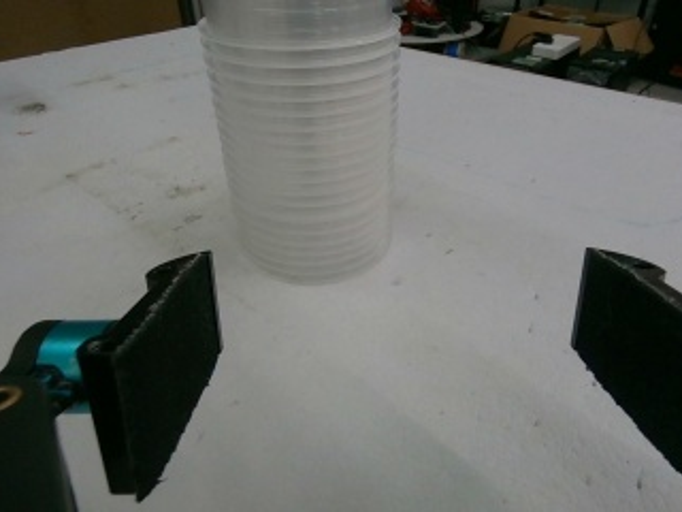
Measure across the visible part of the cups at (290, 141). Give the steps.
Actual size ≈ 6.5 cm
Opposite edges: (222, 141), (395, 141)
Size in pixels = 395 - 222 = 173 px
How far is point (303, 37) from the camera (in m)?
0.135
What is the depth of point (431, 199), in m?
0.245
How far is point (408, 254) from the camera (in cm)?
20.8
